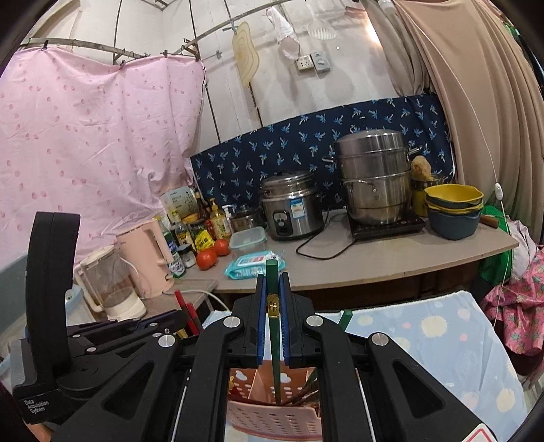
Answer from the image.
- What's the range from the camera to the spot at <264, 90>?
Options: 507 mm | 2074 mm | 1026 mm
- 1026 mm
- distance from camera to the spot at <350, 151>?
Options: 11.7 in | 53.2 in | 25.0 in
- 25.0 in
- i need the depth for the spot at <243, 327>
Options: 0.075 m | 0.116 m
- 0.075 m
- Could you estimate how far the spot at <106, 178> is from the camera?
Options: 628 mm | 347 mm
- 628 mm
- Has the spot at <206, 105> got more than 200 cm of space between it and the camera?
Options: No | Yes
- No
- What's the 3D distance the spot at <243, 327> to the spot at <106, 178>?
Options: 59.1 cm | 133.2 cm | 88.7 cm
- 88.7 cm
